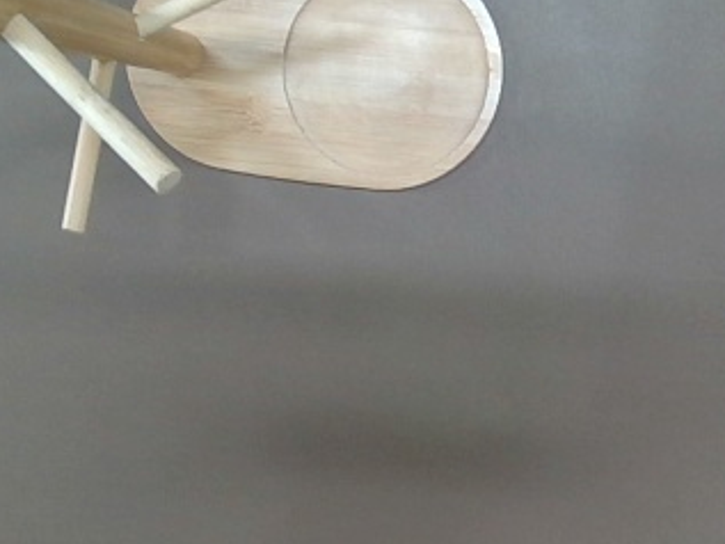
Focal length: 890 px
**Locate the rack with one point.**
x=362, y=74

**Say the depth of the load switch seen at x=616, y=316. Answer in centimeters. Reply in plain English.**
I can't spot any load switch.

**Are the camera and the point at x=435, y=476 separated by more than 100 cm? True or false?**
false

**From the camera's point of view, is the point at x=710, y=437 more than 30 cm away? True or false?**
true

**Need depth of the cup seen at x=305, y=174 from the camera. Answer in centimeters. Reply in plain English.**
No cup in view, so I can't say.

